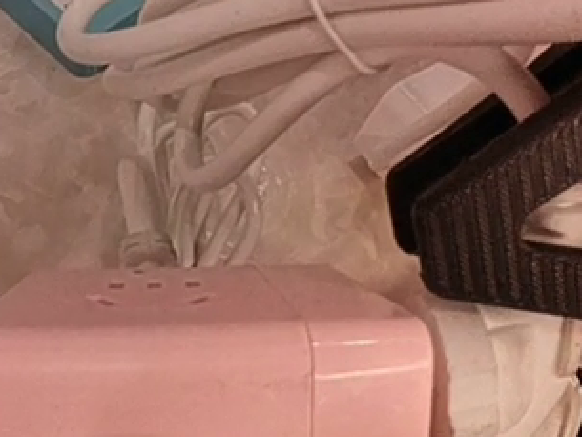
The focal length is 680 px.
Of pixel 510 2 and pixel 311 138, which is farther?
pixel 311 138

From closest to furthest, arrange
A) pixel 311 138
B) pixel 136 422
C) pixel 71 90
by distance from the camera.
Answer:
1. pixel 136 422
2. pixel 71 90
3. pixel 311 138

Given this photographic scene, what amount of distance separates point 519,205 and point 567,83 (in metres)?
0.02

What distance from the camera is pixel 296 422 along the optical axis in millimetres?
78

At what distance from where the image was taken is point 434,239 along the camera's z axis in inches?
3.80

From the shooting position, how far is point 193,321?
8.3 centimetres

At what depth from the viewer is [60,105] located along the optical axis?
327mm

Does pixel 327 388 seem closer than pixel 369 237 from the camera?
Yes

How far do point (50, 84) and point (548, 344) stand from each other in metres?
0.29

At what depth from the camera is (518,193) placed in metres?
0.09

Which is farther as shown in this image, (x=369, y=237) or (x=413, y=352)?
(x=369, y=237)

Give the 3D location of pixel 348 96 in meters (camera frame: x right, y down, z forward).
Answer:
(0.033, -0.069, 0.379)

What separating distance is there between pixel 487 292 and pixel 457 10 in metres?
0.04

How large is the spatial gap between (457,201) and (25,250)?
0.798 feet

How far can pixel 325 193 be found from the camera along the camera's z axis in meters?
0.35

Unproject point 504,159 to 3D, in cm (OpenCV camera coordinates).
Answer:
(3.0, -0.8, 9.2)

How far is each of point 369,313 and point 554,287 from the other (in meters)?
0.03

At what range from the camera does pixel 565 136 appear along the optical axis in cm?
8.9

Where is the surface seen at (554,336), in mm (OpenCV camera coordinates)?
(43, 19, 103)

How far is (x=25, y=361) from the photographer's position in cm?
7.3

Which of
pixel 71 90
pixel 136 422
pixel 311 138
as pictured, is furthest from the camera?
pixel 311 138

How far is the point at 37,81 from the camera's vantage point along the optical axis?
32.9 cm
